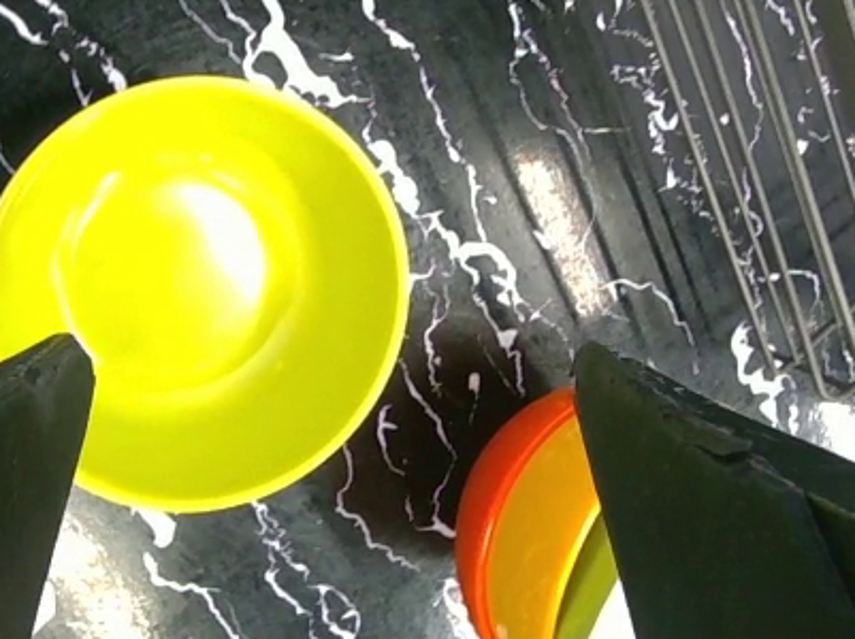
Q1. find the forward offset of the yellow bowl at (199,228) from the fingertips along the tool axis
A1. About 86 mm, forward only.

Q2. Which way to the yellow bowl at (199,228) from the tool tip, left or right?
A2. Hmm, left.

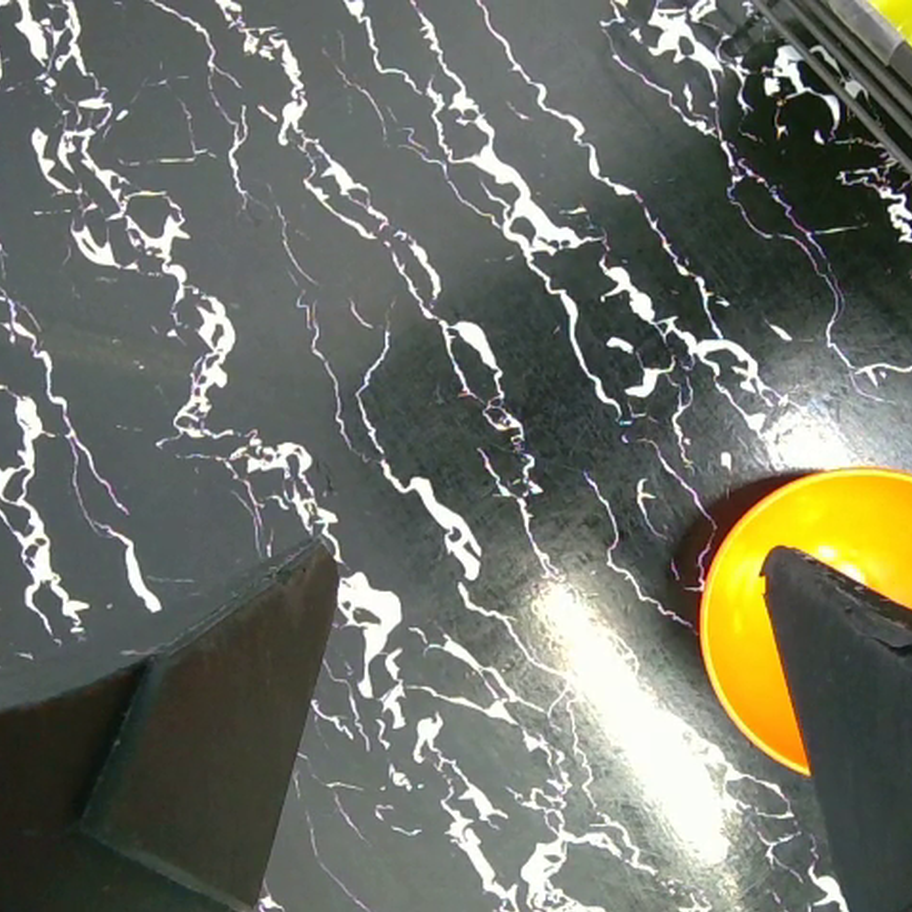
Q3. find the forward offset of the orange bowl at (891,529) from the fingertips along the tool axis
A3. About 85 mm, forward only.

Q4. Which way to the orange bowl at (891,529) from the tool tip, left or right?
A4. Hmm, right.

